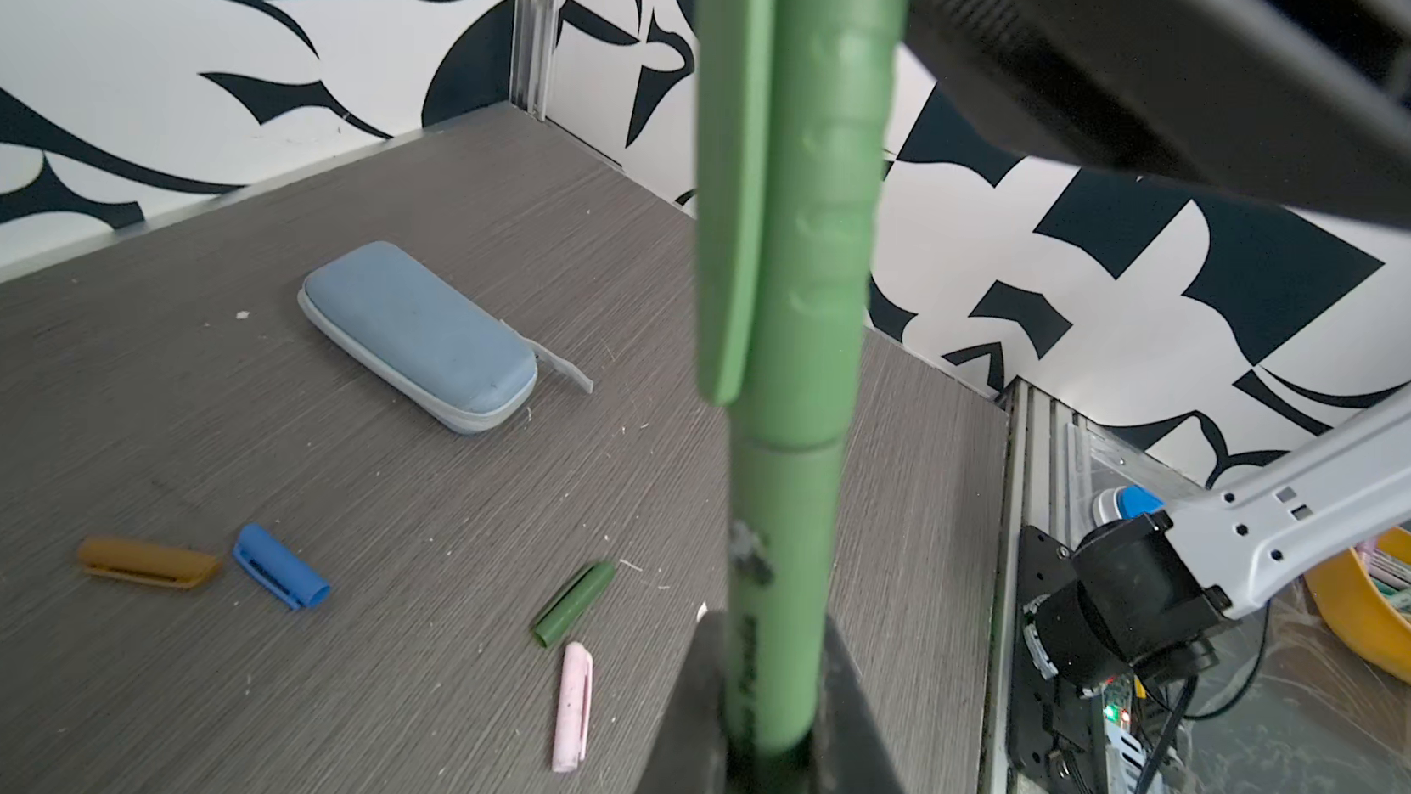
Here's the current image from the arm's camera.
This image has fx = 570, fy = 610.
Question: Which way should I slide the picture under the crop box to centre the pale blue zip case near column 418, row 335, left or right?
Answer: Right.

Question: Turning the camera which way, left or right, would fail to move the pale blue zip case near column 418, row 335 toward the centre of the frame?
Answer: Right.

